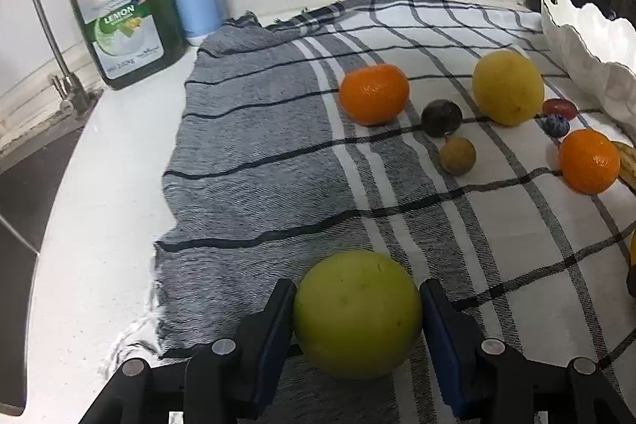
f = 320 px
The checked cloth located at (272,183) is offset from the white bowl located at (579,38), in the camera's directions, by 0.24m to the left, 0.13m down and 0.01m back.
Vertical direction in the photo, the dish soap bottle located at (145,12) to the green apple: down.
For the white bowl located at (579,38) to get to the green apple, it must be dragged across the image to the left.
the dish soap bottle is the destination; in depth from the camera, the green apple goes farther
Left/right direction to push the dish soap bottle to the white bowl located at (579,38): right.
